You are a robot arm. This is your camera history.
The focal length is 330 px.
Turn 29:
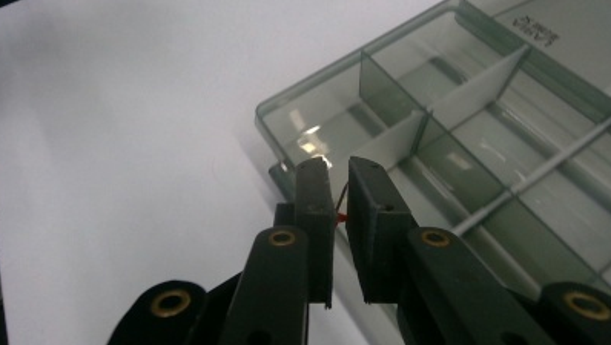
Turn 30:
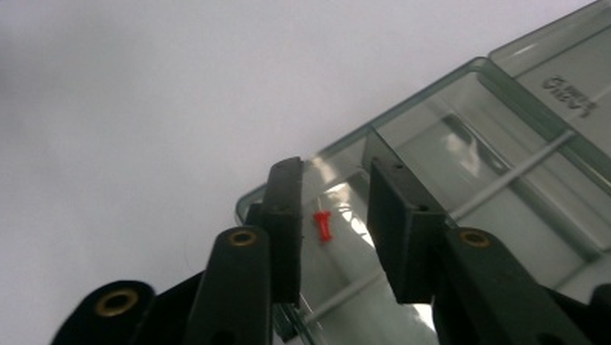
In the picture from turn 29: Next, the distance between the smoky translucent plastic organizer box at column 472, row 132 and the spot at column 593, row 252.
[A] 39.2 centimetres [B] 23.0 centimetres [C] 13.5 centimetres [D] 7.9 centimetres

D

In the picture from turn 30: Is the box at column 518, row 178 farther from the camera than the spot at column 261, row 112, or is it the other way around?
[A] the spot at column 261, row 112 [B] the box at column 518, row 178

A

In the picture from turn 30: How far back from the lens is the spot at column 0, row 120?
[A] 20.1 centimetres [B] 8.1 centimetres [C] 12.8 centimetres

A

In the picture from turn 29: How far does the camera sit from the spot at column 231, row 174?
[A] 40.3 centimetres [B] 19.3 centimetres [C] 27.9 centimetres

B

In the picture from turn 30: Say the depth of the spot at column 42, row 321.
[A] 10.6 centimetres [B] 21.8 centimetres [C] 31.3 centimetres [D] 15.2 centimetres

D

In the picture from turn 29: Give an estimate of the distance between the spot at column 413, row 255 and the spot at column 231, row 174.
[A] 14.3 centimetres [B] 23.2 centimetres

A

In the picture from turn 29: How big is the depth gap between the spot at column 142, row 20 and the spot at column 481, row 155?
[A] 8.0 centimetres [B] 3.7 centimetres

A

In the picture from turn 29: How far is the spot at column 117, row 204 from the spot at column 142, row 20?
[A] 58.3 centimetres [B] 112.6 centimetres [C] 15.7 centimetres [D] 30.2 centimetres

C

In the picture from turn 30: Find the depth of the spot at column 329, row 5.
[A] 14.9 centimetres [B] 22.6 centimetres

B

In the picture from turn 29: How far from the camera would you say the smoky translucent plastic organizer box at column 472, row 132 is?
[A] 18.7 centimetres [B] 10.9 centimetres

A

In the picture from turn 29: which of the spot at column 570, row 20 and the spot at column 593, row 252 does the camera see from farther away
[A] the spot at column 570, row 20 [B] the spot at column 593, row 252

A

